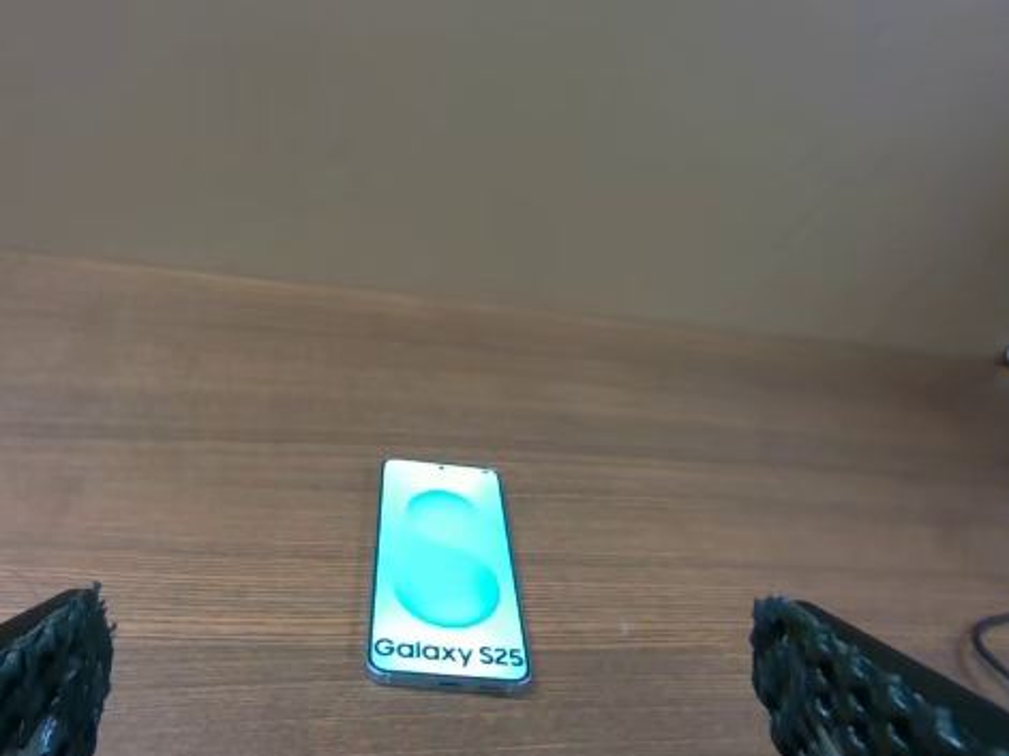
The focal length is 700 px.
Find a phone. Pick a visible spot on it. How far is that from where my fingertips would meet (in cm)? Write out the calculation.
Where the fingertips would meet: at (440, 632), depth ≈ 9.5 cm
Phone: at (448, 628), depth ≈ 30.8 cm
Forward = object depth − fingertip depth = 30.8 − 9.5 = 21.3 cm
Right of the fingertips ≈ 0.2 cm
Down from the fingertips ≈ 7.3 cm
Straight-line distance = √(forward² + right² + down²) = √(21.3² + 0.2² + 7.3²) = 22.5 cm
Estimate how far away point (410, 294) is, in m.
0.621
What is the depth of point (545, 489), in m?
0.414
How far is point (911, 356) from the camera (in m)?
0.733
